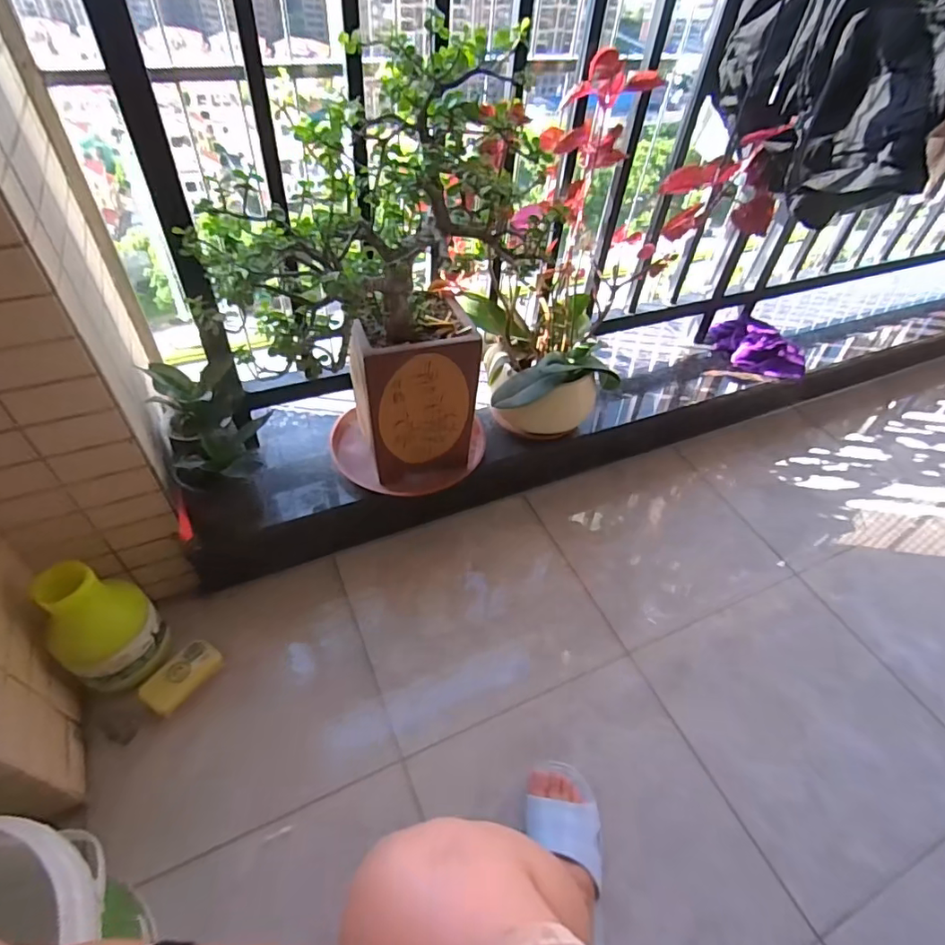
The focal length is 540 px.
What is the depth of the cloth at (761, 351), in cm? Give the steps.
Endpoints: (706, 338), (805, 362)
Actual span ≈ 24.3 cm
Span in the image = √((805 - 706)² + (362 - 338)²) = 102 px
Distance = focal length × actual span / span in the image = 540 × 24.3 / 102 = 128.6 cm
